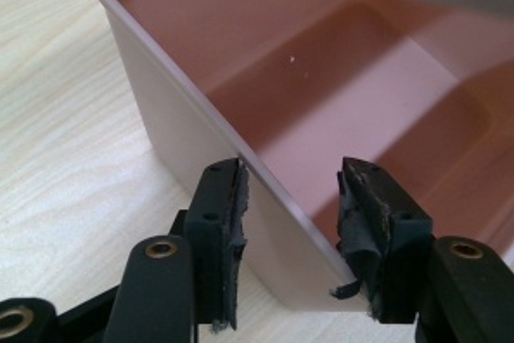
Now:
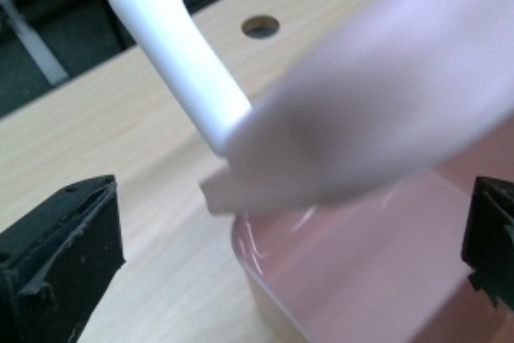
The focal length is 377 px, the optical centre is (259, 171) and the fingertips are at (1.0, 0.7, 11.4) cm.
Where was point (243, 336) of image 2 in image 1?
[134, 180]
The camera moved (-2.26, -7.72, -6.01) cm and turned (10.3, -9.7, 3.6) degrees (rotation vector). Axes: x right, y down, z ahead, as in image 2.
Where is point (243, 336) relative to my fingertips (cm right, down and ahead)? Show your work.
In image 1: (134, 180)
Lens distortion: small
With the camera's turn undone = (134, 180) rotated by (-10.3, 9.7, -3.6) degrees = (203, 253)
Shift in y = 253 - 336 = -83 px
Pixels from centre = 253 - 171 = 82 px
Depth = (focal length * move down - pixels from centre * move ahead) / shift = (377 * (-7.72) - 82 * (-6.01)) / (-83) = (-2910.44 - (-492.82)) / (-83) = -2417.62 / (-83) = 29.1 cm
Right of the camera = (x - centre x) * depth / focal length = (243 - 259) * 29.1 / 377 = -1.2 cm
Down from the camera = (y - centre y) * depth / focal length = (336 - 171) * 29.1 / 377 = 12.7 cm
Offset = (right, down, depth) - fingertips = (-1.2, 12.7, 29.1) - (1.0, 0.7, 11.4) = (-2.2, 12.0, 17.7) cm
Between the fingers? no
